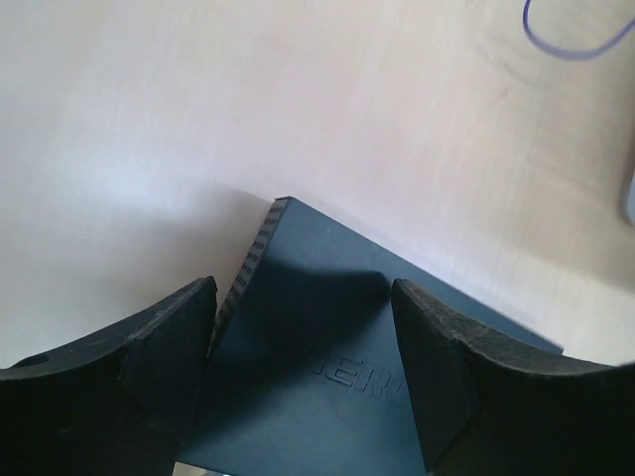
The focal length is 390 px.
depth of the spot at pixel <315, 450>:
142 mm.
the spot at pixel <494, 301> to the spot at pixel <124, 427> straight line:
184 mm.
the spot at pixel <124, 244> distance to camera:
155 mm.
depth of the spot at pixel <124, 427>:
80 mm.
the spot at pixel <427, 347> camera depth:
106 mm.
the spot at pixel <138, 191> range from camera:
155 mm.
